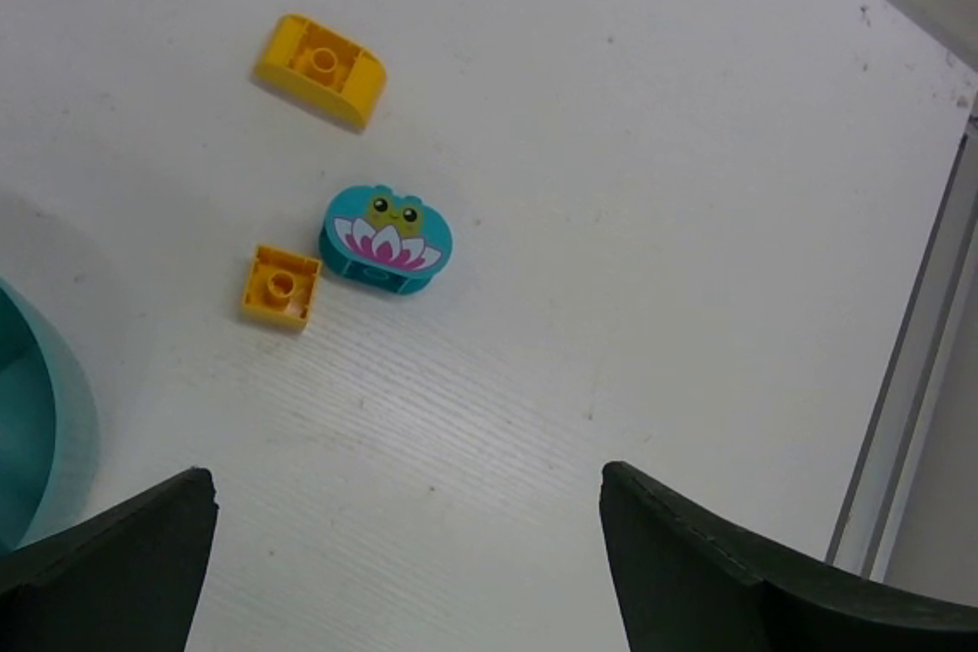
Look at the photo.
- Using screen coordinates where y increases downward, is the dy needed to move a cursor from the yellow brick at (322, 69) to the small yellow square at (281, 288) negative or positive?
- Positive.
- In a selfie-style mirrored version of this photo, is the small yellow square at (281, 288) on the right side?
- Yes.
